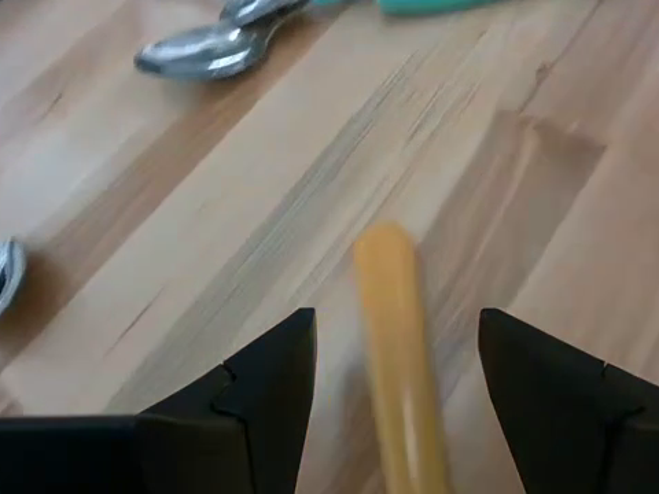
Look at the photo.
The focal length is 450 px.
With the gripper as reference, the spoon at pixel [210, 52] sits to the left.
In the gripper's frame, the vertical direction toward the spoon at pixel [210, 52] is up.
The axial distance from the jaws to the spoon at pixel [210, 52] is 10.5 centimeters.
